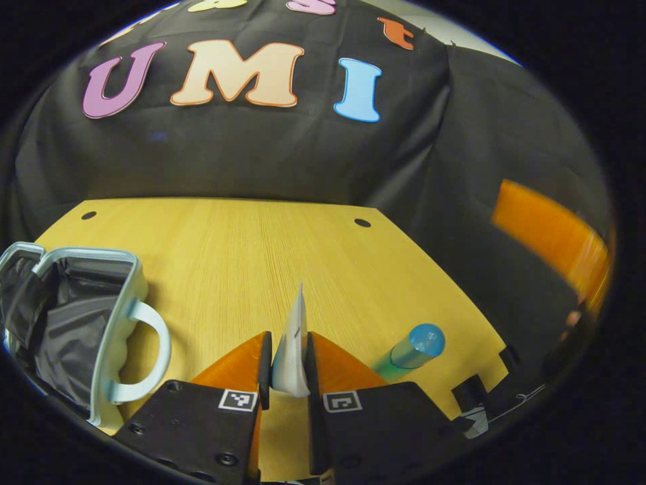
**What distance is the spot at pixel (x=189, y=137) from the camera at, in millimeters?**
443 mm

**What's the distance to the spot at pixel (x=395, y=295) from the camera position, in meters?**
0.379 m

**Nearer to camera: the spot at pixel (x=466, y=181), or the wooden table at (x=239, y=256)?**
The wooden table at (x=239, y=256)

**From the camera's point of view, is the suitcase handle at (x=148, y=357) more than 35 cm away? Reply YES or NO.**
NO

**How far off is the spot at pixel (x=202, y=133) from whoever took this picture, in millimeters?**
450 mm

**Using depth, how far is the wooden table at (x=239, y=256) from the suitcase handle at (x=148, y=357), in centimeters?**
25.7 cm

